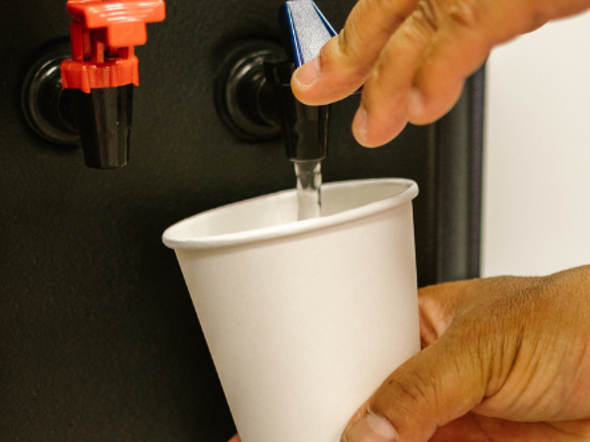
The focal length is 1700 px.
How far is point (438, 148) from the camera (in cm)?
66.0
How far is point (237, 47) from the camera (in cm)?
62.1
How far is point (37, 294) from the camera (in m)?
0.596
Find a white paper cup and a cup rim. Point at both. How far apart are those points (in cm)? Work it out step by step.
White paper cup: at (310, 342), depth ≈ 57.0 cm
Cup rim: at (291, 225), depth ≈ 54.4 cm
Difference across the image ≈ 4.2 cm
Depth difference = 57.0 - 54.4 = 2.6 cm
Straight-line distance = sqrt(difference across the image^2 + depth difference^2) = sqrt(4.2^2 + 2.6^2) = 4.9 cm
